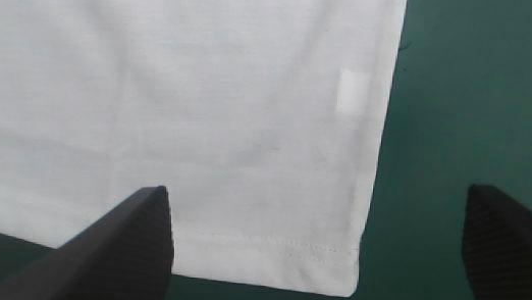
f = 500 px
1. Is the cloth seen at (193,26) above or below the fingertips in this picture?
above
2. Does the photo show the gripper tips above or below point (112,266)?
above
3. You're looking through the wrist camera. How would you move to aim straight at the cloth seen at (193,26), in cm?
left 5.6cm, then up 1.8cm
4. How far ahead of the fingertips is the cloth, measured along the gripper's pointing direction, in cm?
approx. 12.7cm
